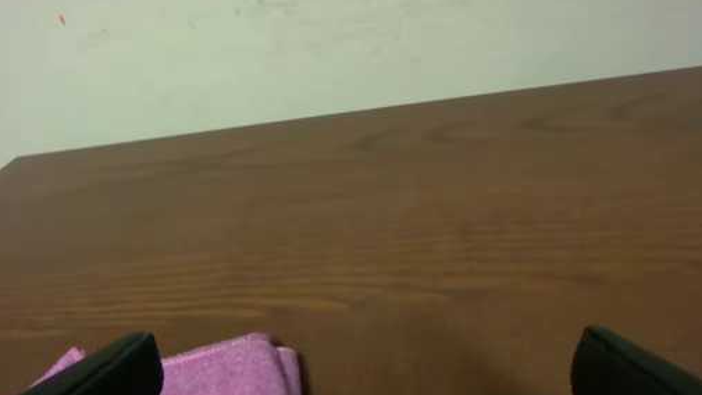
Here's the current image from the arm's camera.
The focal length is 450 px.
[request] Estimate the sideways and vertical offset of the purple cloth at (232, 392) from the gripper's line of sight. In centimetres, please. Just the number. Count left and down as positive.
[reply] [6.7, 13.1]
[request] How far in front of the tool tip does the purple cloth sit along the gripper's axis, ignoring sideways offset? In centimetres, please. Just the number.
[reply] 9.8
